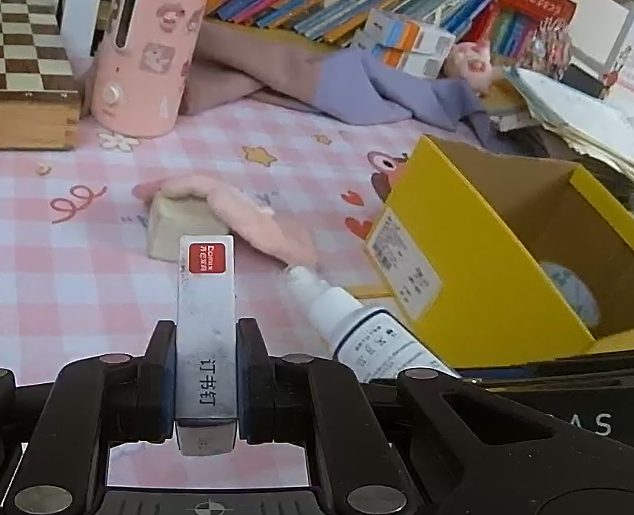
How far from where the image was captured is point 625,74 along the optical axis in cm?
149.8

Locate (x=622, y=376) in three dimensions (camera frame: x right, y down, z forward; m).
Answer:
(0.087, 0.035, 0.141)

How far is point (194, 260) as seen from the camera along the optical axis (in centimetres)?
14.7

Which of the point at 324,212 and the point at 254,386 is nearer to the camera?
the point at 254,386

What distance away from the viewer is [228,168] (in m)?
0.526

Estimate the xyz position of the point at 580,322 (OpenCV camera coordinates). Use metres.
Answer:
(0.161, 0.042, 0.319)

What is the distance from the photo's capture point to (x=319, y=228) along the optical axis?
50.8cm

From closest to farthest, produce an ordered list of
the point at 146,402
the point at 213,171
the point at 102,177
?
the point at 146,402, the point at 102,177, the point at 213,171

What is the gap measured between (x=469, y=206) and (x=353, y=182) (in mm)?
211

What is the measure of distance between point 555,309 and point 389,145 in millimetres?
415

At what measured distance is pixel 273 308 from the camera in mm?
410

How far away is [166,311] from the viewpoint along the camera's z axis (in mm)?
366

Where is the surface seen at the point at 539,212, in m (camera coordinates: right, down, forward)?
(0.244, -0.044, 0.588)

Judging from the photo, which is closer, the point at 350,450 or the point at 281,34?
the point at 350,450

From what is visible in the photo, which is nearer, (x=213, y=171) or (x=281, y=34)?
(x=213, y=171)

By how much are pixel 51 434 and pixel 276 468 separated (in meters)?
0.258

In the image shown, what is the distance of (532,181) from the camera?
0.549 m

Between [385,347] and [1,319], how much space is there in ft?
0.751

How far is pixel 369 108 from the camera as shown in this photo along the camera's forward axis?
0.727m

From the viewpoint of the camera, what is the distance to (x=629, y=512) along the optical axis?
0.059 m

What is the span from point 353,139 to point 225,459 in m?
0.463

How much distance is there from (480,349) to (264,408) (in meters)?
0.321

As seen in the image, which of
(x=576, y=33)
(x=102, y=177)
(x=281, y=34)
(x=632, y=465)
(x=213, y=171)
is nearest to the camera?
(x=632, y=465)
